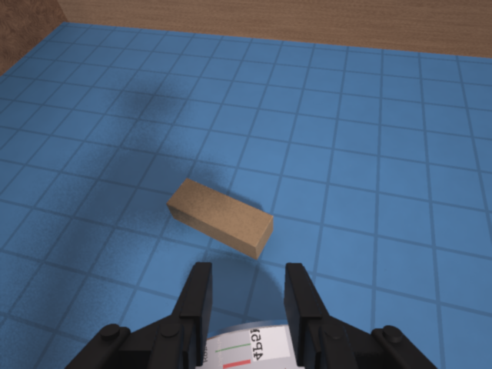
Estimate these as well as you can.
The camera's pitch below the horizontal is 54 deg.
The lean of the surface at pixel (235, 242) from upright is 0 deg.
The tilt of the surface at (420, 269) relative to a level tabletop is 0 deg.
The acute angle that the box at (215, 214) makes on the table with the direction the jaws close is 29 deg.
